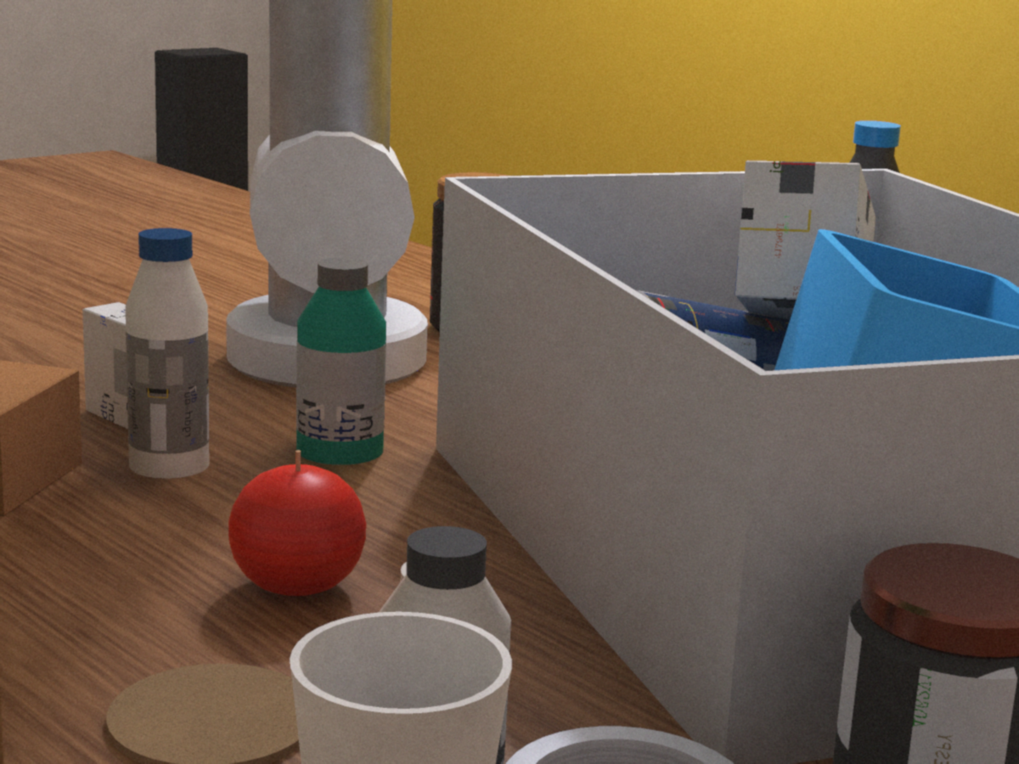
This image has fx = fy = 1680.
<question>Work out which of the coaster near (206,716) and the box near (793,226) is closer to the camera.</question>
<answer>The coaster.</answer>
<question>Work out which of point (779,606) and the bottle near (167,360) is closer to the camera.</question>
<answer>Point (779,606).</answer>
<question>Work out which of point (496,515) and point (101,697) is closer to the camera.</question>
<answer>Point (101,697).</answer>
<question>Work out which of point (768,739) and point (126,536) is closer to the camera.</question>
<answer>Point (768,739).</answer>
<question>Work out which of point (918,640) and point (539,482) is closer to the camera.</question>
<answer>Point (918,640).</answer>
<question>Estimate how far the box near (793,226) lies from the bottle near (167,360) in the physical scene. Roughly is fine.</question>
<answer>About 14 inches.</answer>
